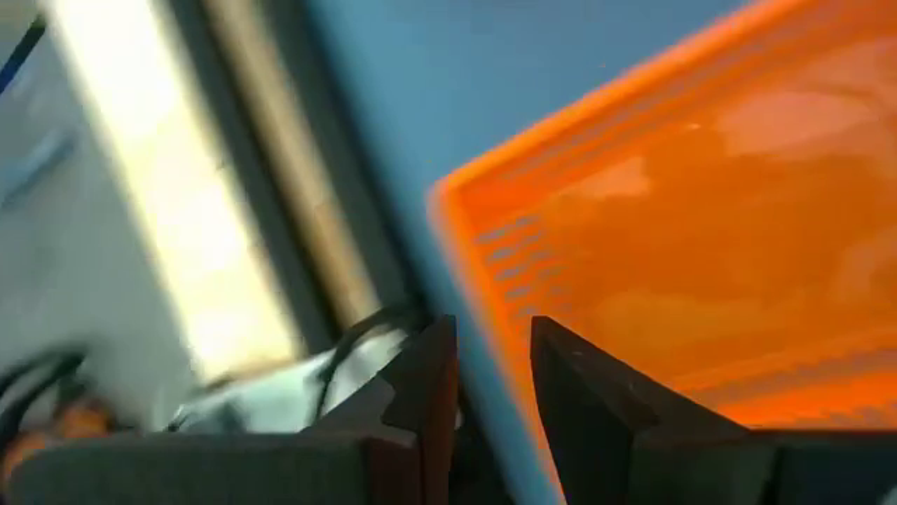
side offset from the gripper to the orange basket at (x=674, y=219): right 6.6 cm
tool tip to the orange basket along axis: 5.4 cm
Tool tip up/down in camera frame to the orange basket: up
